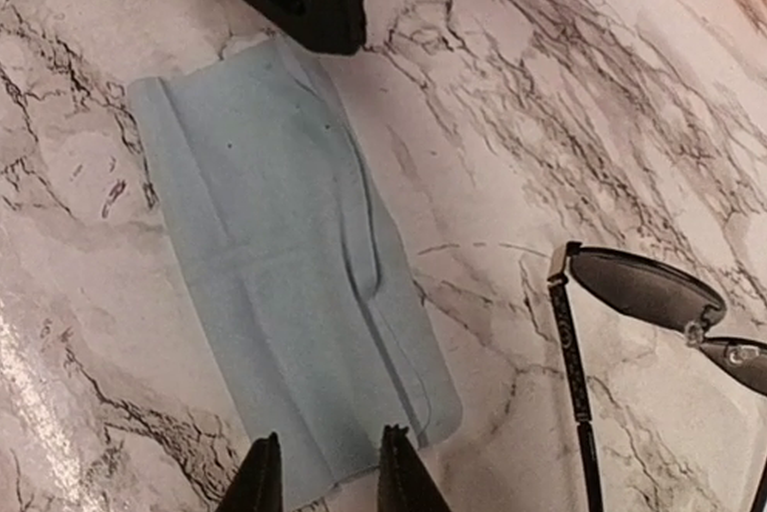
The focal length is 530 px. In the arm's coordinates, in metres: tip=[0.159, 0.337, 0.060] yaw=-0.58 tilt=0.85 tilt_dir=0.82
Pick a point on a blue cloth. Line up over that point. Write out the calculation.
Blue cloth: at (286, 242)
Going straight down, the gripper lands at: (295, 440)
Gap right in the picture ≈ -0.004 m
Gap up in the picture ≈ 0.059 m
Picture right, in the arm's axes = (cos(yaw), sin(yaw)) = (cos(-0.58), sin(-0.58)) = (0.836, -0.548)
Picture up, in the arm's axes = (-sin(yaw), cos(yaw)) = (0.548, 0.836)
Move = gap right · picture right + gap up · picture up = -0.004 · (0.836, -0.548) + 0.059 · (0.548, 0.836) = (0.029, 0.052) m
New position = tip + move = (0.159, 0.337) + (0.029, 0.052) = (0.188, 0.389) m
Length of the move = √(0.029² + 0.052²) = 0.060 m
Lined up already (within 0.02 m)? 0.060 ≥ 0.02, so no
